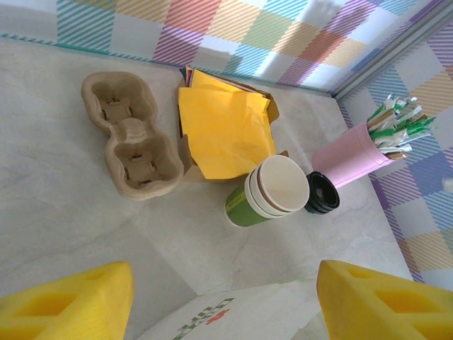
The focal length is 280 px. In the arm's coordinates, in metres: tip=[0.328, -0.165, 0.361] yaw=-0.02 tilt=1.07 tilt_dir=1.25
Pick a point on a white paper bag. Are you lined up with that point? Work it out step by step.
White paper bag: at (271, 312)
Spot straight below the gripper: (97, 319)
Error right in the image ≈ 0.097 m
Error up in the image ≈ -0.003 m
Image right, in the arm's axes = (cos(yaw), sin(yaw)) = (cos(-0.02), sin(-0.02)) = (1.000, -0.020)
Image up, in the arm's axes = (-sin(yaw), cos(yaw)) = (0.020, 1.000)
Move = error right × image right + error up × image up = 0.097 × (1.000, -0.020) + (-0.003) × (0.020, 1.000) = (0.097, -0.005) m
New position = tip + move = (0.328, -0.165) + (0.097, -0.005) = (0.425, -0.170) m
Distance to move = √(0.097² + (-0.005)²) = 0.097 m
Lined up (within 0.02 m)? 0.097 ≥ 0.02, so no
